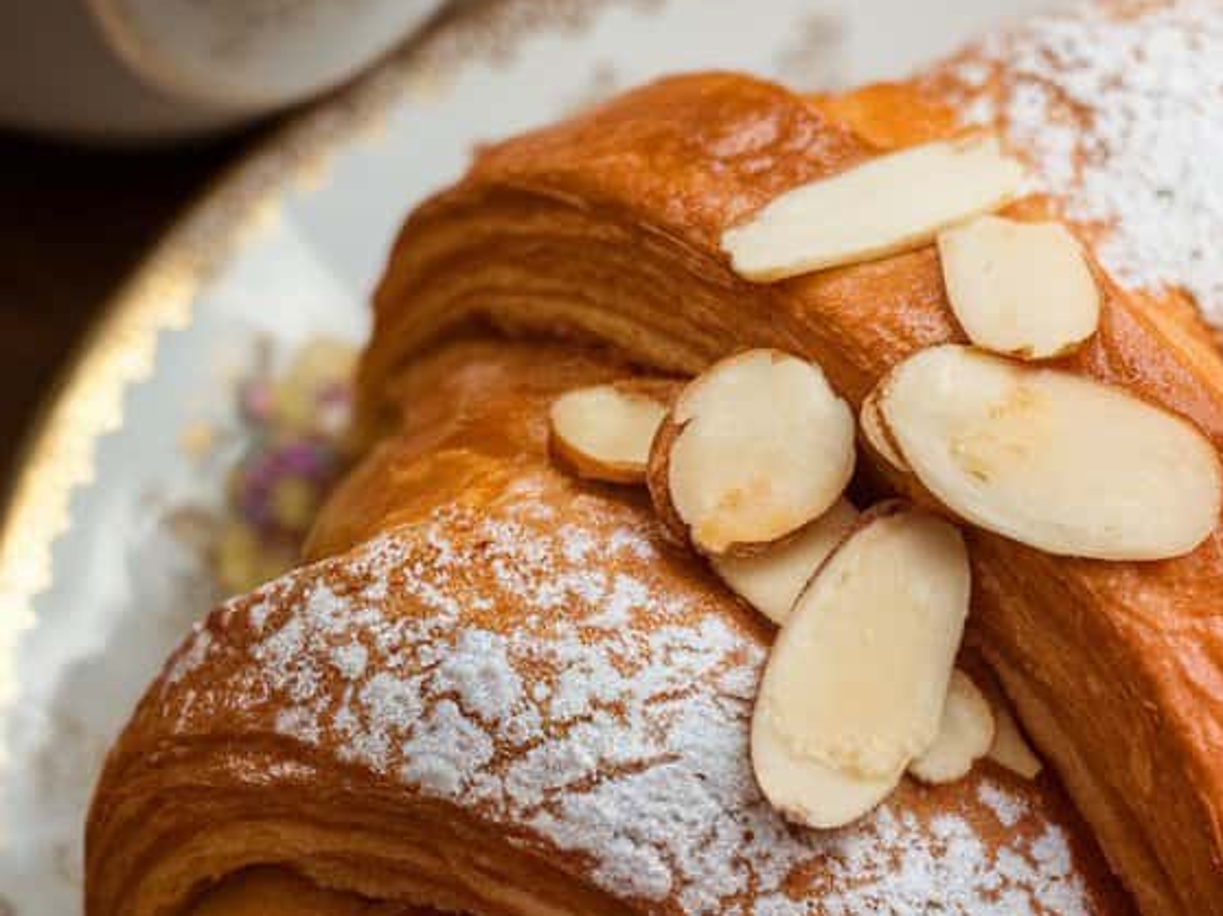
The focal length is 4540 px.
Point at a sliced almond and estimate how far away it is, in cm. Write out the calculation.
Location: (1050, 454)
Edges: (877, 395), (1215, 516)
Span in pixels = √((1215 − 877)² + (516 − 395)²) = 359 px
True span ≈ 2.2 cm
Distance from the camera = focal length × true span ÷ span in pixels = 4540 × 2.2 ÷ 359 = 27.8 cm
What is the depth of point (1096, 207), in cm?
30.5
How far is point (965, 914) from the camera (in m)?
0.281
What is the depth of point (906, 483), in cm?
28.5
